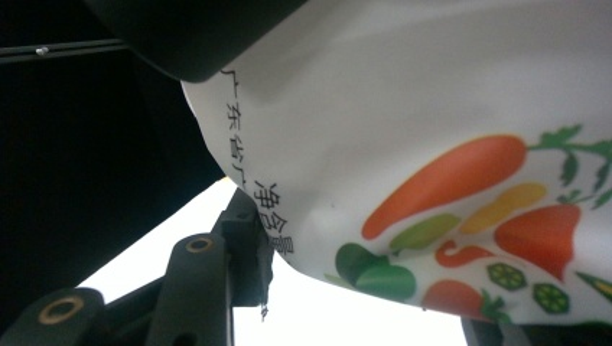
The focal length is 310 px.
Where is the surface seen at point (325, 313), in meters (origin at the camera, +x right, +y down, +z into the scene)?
(0.016, 0.109, 0.242)

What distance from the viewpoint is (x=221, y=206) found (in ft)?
1.570

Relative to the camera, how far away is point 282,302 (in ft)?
0.865

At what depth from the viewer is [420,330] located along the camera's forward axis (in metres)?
0.208

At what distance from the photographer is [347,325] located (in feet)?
0.745

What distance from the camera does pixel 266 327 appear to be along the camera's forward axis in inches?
9.54

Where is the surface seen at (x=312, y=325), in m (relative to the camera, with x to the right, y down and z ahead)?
(0.005, 0.115, 0.235)

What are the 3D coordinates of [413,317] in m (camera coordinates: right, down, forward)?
(0.076, 0.102, 0.218)

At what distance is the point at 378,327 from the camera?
21.8cm

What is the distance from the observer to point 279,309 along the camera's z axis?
0.845ft

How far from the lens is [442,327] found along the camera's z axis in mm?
206

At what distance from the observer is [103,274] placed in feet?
1.243
